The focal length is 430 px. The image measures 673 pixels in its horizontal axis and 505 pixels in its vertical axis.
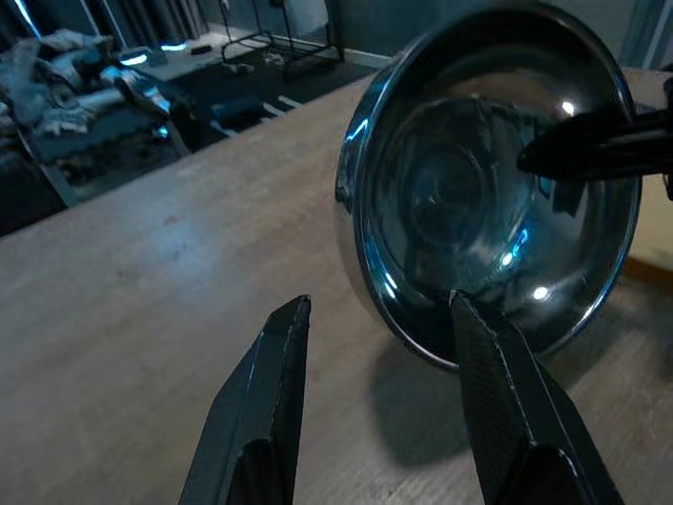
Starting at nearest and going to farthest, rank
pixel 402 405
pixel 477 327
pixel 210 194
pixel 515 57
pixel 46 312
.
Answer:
pixel 477 327
pixel 515 57
pixel 402 405
pixel 46 312
pixel 210 194

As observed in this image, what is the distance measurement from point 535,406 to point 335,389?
0.592 ft

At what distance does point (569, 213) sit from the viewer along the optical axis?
0.751 feet

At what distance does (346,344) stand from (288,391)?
0.19m

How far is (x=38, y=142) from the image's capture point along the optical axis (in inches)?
52.10

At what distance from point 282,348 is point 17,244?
0.47m

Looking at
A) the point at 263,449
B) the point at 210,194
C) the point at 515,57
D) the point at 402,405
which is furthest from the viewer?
the point at 210,194

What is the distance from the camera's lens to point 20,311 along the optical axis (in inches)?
13.39

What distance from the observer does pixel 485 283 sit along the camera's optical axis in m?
0.21

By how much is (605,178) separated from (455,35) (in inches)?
4.37

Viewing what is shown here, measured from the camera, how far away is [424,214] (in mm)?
210

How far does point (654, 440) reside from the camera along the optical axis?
200 millimetres

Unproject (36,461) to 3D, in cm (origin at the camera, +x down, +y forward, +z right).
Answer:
(11.4, 23.6, -16.7)

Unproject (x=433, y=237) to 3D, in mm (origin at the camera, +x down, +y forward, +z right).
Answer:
(-8, 214, 47)

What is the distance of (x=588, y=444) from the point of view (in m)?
0.06

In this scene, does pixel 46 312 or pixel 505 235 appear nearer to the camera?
pixel 505 235

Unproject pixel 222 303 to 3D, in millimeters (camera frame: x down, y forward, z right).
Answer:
(36, 307, -84)

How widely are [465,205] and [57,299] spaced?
0.32 metres

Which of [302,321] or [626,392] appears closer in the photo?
[302,321]

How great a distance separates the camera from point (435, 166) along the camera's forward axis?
0.662 feet

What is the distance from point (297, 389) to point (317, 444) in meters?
0.15

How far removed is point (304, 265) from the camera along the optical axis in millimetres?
322

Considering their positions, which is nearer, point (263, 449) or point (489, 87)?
point (263, 449)
